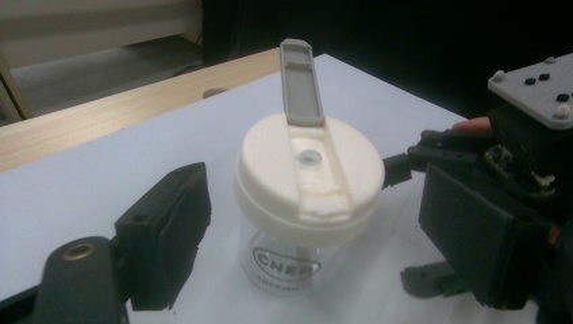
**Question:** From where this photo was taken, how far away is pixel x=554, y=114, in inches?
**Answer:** 5.5

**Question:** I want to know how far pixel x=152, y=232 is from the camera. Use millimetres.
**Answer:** 63

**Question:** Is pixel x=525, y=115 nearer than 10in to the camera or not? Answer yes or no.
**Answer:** Yes.

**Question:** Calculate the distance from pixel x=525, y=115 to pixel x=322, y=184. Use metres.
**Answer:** 0.120

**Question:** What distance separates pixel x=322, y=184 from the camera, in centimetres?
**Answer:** 14.7

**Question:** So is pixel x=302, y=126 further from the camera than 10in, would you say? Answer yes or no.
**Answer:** No.

